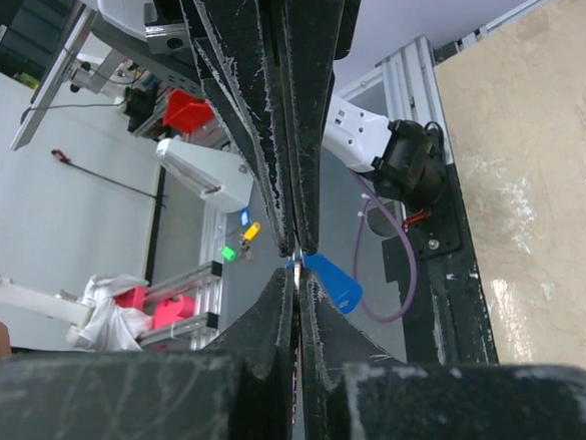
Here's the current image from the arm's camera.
The range from the camera to pixel (18,266) is 229cm.
The range offset of pixel (195,235) beyond pixel (381,59) is 178cm.
Seen from the camera, pixel (393,282) lies at a depth of 61cm.
Comparing pixel (390,375) and pixel (193,199), the smaller distance from the camera belongs to pixel (390,375).
The segment joining pixel (381,59) and pixel (193,199) has a length of 212cm.
